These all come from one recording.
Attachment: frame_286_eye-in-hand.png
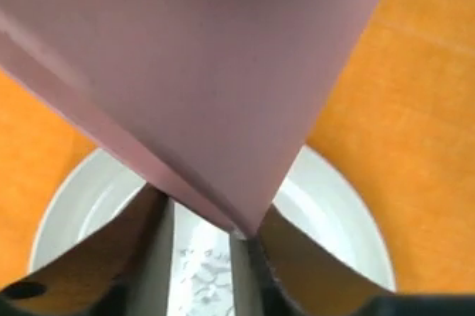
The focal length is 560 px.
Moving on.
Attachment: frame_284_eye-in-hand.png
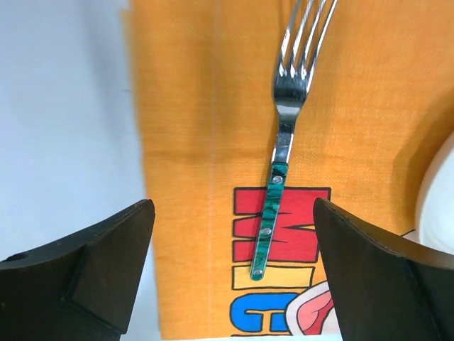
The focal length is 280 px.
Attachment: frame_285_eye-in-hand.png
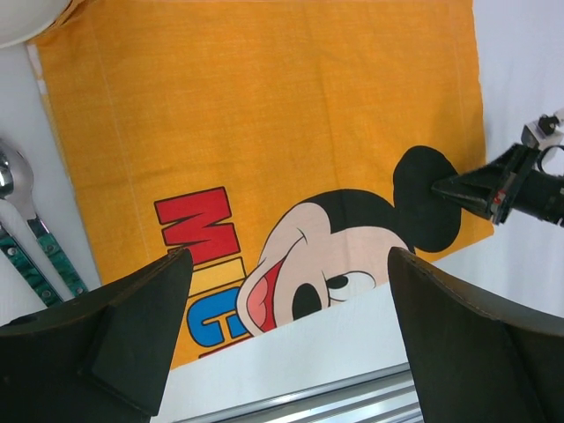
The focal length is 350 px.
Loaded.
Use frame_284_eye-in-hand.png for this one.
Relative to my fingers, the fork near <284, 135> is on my right.
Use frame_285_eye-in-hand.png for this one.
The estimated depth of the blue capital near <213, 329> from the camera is 38 centimetres.
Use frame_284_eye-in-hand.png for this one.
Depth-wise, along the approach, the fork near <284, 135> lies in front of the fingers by 6 centimetres.
